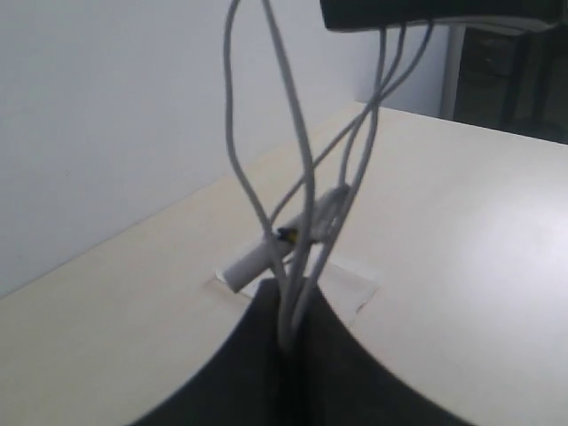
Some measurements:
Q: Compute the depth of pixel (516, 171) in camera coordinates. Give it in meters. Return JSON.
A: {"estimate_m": 0.755}
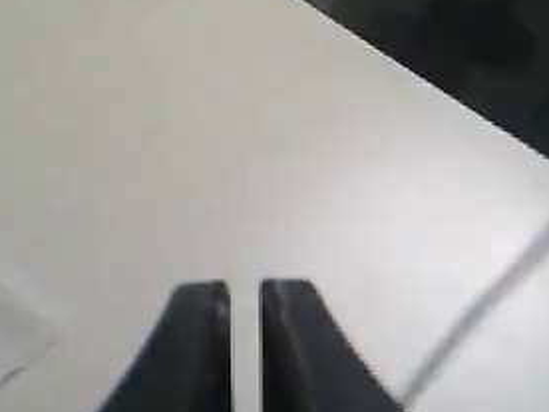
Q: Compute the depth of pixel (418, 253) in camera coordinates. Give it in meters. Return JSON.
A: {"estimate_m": 0.822}
